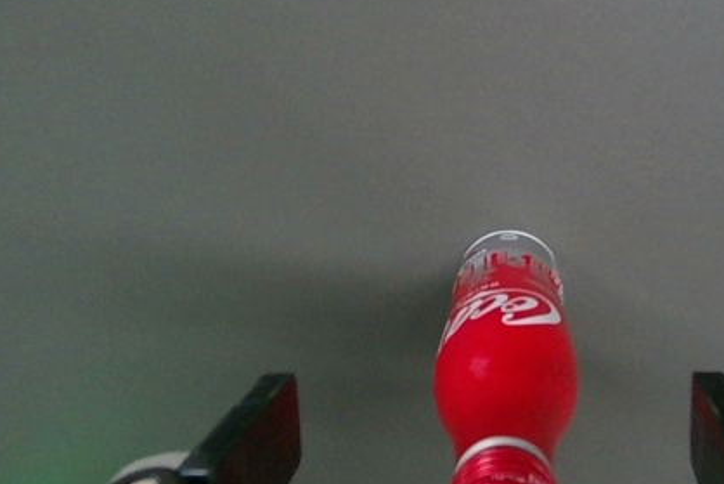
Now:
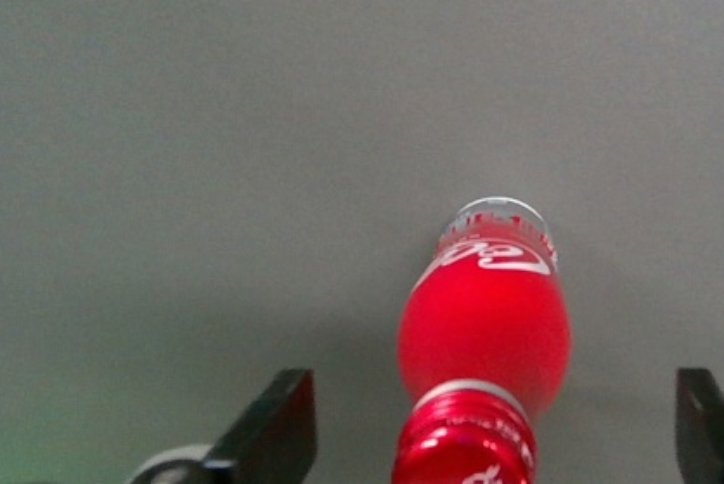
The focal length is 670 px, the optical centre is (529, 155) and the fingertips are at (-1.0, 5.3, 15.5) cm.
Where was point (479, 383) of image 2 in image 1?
[510, 440]
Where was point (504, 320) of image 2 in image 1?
[526, 374]
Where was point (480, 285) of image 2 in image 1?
[504, 342]
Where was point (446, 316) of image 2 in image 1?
[477, 374]
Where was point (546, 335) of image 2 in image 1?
[561, 384]
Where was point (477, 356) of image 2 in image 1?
[505, 412]
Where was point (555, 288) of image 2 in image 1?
[565, 333]
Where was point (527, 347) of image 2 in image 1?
[546, 399]
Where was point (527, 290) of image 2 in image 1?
[543, 343]
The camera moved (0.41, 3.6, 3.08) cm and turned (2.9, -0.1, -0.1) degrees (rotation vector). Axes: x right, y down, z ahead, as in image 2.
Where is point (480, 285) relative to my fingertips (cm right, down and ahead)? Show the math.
In image 1: (504, 342)
Lens distortion: small
Without the rotation = (504, 342) rotated by (-2.9, 0.1, 0.1) degrees = (504, 379)
Disparity in y = 379 - 285 = 94 px
Pixels from centre = 379 - 155 = 224 px
Depth = (focal length * move down - pixels from centre * move ahead) / disparity = (670 * 3.6 - 224 * 3.08) / 94 = (2412 - 689.92) / 94 = 1722.08 / 94 = 18.3 cm
Right of the camera = (x - centre x) * depth / focal length = (480 - 529) * 18.3 / 670 = -1.3 cm
Down from the camera = (y - centre y) * depth / focal length = (285 - 155) * 18.3 / 670 = 3.6 cm
From the fingertips = (right, down, depth) - fingertips = (-1.3, 3.6, 18.3) - (-1.0, 5.3, 15.5) = (-0.3, -1.7, 2.8) cm
Would closing now pinch that exact spot? no
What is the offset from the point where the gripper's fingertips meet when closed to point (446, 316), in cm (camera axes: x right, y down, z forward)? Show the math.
In image 1: (477, 374)
Lens distortion: small
Without the rotation = (477, 374) rotated by (-2.9, 0.1, 0.1) degrees = (477, 412)
Disparity in y = 412 - 316 = 96 px
Pixels from centre = 412 - 155 = 257 px
Depth = (focal length * move down - pixels from centre * move ahead) / disparity = (670 * 3.6 - 257 * 3.08) / 96 = (2412 - 791.56) / 96 = 1620.44 / 96 = 16.9 cm
Right of the camera = (x - centre x) * depth / focal length = (446 - 529) * 16.9 / 670 = -2.1 cm
Down from the camera = (y - centre y) * depth / focal length = (316 - 155) * 16.9 / 670 = 4.1 cm
From the fingertips = (right, down, depth) - fingertips = (-2.1, 4.1, 16.9) - (-1.0, 5.3, 15.5) = (-1.1, -1.2, 1.4) cm
Would closing now pinch that exact spot? no
